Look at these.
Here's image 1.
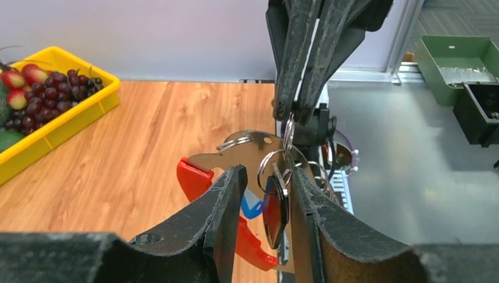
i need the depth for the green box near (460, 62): around 858 mm
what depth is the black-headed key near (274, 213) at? around 158 mm
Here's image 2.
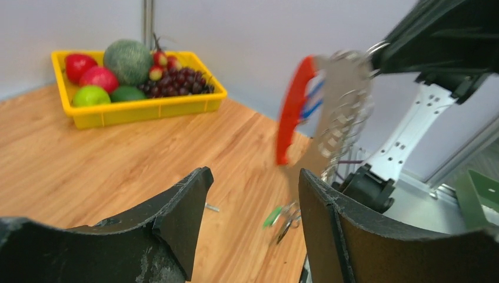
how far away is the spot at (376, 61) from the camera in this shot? around 162 mm
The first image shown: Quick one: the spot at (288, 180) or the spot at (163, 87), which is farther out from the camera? the spot at (163, 87)
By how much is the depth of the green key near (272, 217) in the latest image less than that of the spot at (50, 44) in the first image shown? 334 mm
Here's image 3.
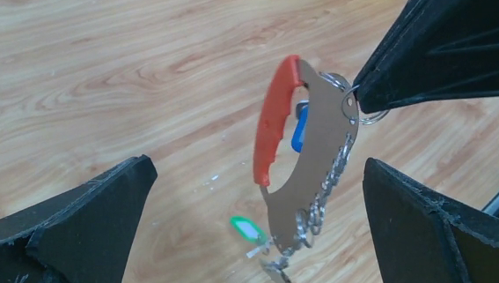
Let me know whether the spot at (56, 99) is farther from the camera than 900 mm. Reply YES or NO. NO
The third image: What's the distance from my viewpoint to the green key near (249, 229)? around 404 mm
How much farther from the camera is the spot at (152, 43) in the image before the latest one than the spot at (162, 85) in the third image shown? 414 mm
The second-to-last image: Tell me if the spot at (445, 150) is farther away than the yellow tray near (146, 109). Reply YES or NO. YES
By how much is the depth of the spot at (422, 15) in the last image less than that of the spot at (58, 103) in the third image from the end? 524 mm
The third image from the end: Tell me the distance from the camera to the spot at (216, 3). around 746 mm
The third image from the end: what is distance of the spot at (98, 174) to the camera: around 641 mm
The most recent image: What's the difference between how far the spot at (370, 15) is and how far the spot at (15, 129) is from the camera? around 248 mm
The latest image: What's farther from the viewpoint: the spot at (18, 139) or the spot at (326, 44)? the spot at (326, 44)
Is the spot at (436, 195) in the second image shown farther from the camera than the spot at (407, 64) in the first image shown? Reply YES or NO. NO
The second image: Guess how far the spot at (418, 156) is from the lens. around 728 mm
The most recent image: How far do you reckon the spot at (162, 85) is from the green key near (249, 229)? around 200 mm
